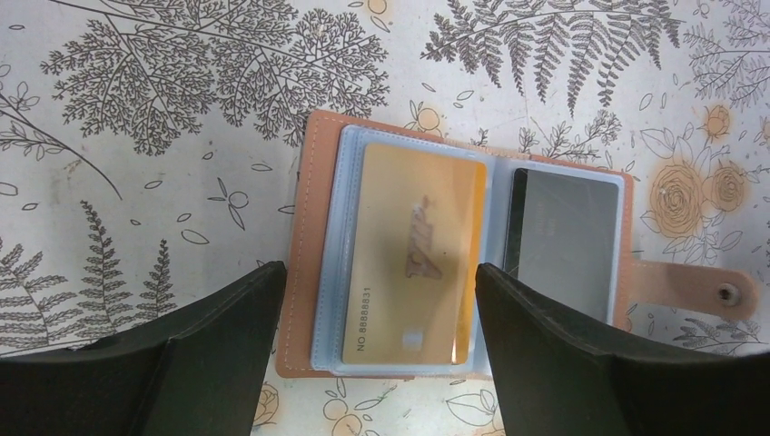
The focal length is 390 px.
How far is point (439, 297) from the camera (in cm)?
16.0
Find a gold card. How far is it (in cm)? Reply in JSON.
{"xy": [420, 203], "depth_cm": 15.7}
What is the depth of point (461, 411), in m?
0.176
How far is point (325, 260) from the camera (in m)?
0.157
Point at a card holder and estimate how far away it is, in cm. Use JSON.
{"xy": [343, 136], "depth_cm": 15.6}
